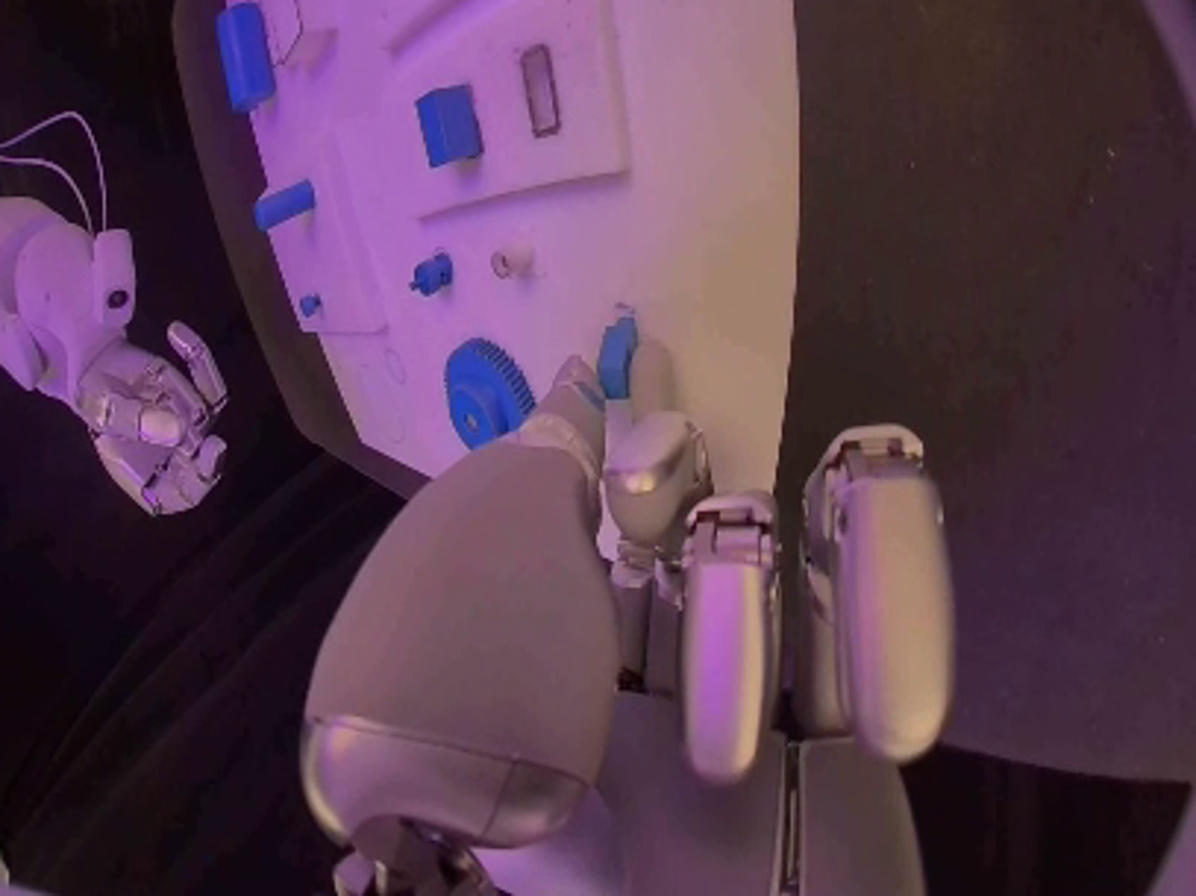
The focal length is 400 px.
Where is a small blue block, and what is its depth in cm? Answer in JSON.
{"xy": [448, 116], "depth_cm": 12.0}
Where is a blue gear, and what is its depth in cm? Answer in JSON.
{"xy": [486, 389], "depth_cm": 20.5}
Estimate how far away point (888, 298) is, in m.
0.097
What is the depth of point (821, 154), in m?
0.087
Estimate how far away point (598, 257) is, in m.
0.145
